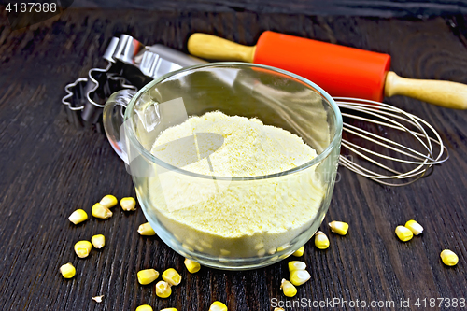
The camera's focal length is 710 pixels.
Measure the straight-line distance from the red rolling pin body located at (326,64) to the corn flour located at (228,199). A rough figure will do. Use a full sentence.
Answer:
In the real scene, the red rolling pin body located at (326,64) and the corn flour located at (228,199) are separated by 22 cm, point to point.
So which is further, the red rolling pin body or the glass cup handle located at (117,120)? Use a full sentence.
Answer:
In terms of distance to the camera, between the red rolling pin body and the glass cup handle located at (117,120) the larger belongs to the red rolling pin body.
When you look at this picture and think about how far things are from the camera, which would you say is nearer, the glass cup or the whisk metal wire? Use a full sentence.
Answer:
Between the glass cup and the whisk metal wire, the one that comes first in depth is the glass cup.
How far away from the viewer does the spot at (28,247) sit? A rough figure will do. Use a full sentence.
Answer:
The camera is separated from the spot at (28,247) by 43 cm.
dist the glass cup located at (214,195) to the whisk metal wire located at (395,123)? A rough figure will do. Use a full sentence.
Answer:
distance from the glass cup located at (214,195) to the whisk metal wire located at (395,123) is roughly 22 cm
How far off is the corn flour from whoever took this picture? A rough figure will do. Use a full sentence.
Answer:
The corn flour is at a depth of 37 cm.
